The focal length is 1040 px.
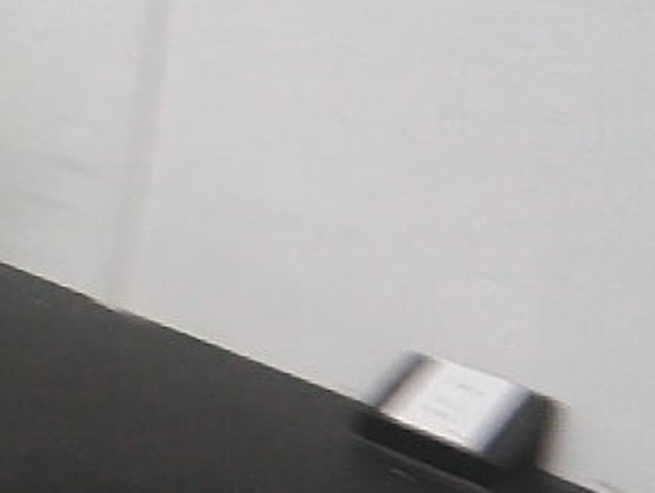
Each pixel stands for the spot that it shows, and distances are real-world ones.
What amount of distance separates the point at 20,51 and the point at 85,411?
660 mm

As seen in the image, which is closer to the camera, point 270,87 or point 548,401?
point 548,401

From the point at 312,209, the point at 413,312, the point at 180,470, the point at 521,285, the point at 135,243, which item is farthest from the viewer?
the point at 135,243

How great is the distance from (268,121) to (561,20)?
13.07 inches

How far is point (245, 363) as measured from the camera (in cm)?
114.0

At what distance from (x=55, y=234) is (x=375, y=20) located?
1.819 feet

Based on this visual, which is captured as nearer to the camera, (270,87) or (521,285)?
(521,285)

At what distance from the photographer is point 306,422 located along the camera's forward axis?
978mm

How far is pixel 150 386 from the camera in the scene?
100.5cm

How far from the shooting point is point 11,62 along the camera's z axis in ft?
4.581

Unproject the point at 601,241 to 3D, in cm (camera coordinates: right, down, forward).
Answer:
(23.0, -0.3, 92.5)

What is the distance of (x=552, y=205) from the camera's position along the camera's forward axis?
3.115ft

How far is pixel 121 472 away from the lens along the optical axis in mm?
791

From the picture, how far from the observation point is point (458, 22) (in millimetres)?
995

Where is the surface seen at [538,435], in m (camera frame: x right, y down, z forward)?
(0.182, 0.165, 0.930)

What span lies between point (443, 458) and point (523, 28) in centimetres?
38.2

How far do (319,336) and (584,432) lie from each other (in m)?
0.296

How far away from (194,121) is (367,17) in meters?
0.254

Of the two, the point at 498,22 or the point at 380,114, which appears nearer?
the point at 498,22

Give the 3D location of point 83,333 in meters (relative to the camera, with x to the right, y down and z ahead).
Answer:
(-0.275, 0.098, 1.154)

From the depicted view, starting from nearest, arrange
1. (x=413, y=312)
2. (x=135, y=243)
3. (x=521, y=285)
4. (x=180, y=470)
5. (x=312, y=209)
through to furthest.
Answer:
(x=180, y=470) < (x=521, y=285) < (x=413, y=312) < (x=312, y=209) < (x=135, y=243)

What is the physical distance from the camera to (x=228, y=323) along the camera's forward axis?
118.6 cm

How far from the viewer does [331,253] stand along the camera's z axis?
1.096m
